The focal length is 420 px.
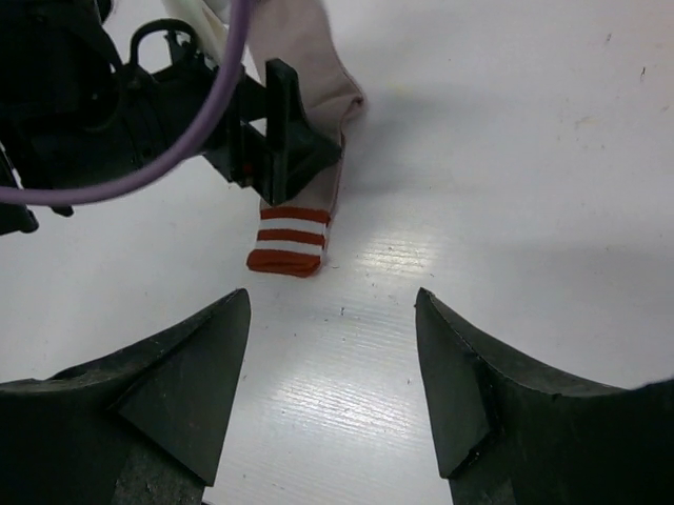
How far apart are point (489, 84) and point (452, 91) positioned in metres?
0.03

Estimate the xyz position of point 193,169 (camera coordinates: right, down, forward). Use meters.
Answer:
(-0.158, -0.084, 0.429)

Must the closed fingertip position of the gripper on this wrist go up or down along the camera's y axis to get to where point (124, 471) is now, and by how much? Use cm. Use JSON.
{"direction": "down", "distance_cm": 1.9}

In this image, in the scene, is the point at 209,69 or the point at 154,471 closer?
the point at 154,471

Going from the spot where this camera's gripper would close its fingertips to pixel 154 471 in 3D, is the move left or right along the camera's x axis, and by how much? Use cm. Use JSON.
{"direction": "left", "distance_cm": 3.1}

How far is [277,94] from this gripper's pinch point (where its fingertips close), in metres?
0.16

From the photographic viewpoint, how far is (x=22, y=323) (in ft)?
1.64

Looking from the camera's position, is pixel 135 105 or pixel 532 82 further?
pixel 532 82

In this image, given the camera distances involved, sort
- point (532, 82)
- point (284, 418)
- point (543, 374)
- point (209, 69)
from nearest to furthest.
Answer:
1. point (543, 374)
2. point (209, 69)
3. point (532, 82)
4. point (284, 418)

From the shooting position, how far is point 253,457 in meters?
0.34

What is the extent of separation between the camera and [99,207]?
18.86 inches

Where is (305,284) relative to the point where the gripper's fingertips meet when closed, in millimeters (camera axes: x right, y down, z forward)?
(-28, 11, 203)

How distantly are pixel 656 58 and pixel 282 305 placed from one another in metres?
0.33

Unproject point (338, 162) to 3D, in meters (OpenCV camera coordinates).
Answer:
(-0.006, -0.075, 0.354)

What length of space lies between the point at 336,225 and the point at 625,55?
24.2 centimetres

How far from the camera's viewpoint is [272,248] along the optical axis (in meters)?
0.35

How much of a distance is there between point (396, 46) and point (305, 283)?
0.723 ft

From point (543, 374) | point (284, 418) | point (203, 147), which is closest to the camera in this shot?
point (543, 374)

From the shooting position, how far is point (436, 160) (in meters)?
0.33

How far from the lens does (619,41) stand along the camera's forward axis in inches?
11.36

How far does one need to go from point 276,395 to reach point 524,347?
199mm

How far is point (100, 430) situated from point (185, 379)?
0.03 meters

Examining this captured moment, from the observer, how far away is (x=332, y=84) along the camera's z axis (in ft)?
1.23

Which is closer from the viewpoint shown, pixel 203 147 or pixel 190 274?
pixel 203 147

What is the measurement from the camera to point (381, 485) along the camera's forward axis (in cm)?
29.8

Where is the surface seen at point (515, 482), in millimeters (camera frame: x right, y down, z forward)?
(27, 37, 65)

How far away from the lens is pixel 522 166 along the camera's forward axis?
0.983ft
